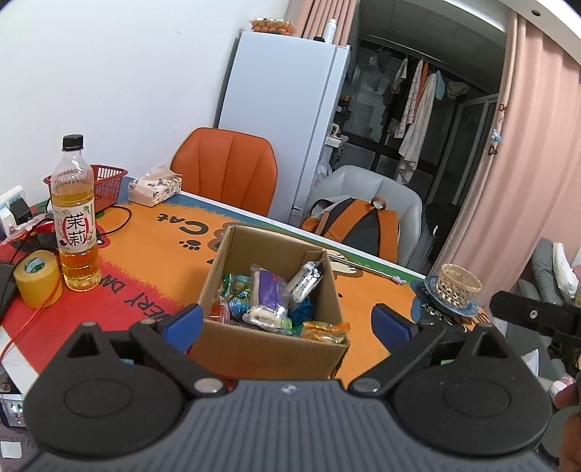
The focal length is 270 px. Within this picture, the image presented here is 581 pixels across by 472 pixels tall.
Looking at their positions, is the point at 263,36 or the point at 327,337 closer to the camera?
the point at 327,337

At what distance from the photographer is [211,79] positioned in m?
1.030

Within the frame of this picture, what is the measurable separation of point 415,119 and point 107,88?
8.078 feet

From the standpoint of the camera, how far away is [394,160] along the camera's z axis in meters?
2.994

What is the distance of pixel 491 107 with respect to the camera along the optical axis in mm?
1732

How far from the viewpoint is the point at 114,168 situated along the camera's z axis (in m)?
0.571

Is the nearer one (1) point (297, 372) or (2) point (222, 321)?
(1) point (297, 372)

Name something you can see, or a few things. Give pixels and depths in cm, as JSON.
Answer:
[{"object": "purple-and-white pack", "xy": [267, 296], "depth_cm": 32.3}, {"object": "open cardboard box", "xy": [232, 261], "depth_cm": 41.7}, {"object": "tea bottle", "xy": [74, 218], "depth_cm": 26.0}, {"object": "silver-black pack", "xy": [304, 278], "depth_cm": 36.2}]

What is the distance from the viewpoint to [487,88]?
6.735 feet

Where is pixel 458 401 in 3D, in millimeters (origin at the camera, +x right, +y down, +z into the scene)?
(40, 38, 47)

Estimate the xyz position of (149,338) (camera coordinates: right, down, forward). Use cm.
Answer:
(-4.7, 3.2, 7.9)

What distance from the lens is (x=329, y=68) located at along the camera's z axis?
1009 millimetres

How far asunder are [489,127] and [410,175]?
975 millimetres

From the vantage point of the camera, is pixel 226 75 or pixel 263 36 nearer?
pixel 263 36

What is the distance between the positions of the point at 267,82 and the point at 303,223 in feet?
2.222

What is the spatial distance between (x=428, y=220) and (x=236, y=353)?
6.108 ft

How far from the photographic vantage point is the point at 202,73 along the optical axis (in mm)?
945

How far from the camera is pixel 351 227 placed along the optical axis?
911mm
